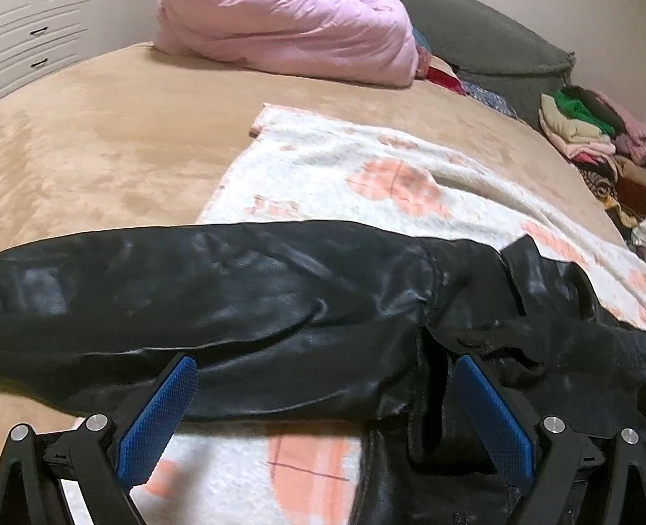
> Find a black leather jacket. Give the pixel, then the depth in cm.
[273, 318], 20 cm
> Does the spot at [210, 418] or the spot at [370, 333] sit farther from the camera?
The spot at [370, 333]
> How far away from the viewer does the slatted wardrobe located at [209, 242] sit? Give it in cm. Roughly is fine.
Not in view
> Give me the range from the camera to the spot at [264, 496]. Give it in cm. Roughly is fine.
Approximately 13 cm
